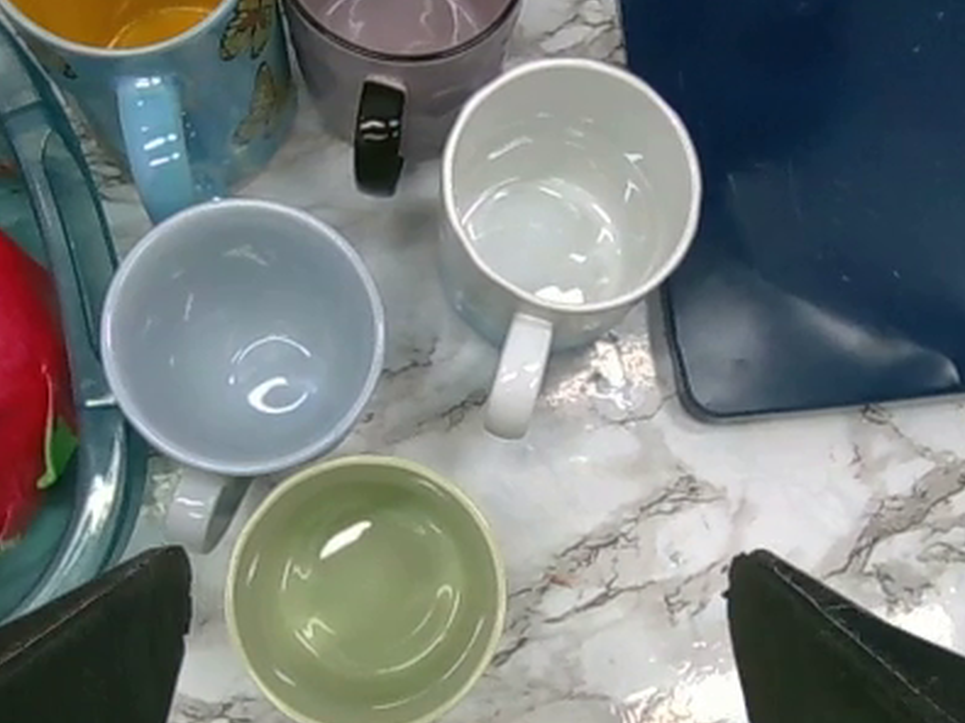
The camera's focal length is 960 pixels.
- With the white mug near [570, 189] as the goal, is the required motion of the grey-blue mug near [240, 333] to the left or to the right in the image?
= right
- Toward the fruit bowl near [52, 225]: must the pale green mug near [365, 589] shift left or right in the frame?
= left
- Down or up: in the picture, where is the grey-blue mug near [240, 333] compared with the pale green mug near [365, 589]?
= up
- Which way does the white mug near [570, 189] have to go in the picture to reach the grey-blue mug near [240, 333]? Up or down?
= down
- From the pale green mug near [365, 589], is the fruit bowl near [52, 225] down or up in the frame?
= up
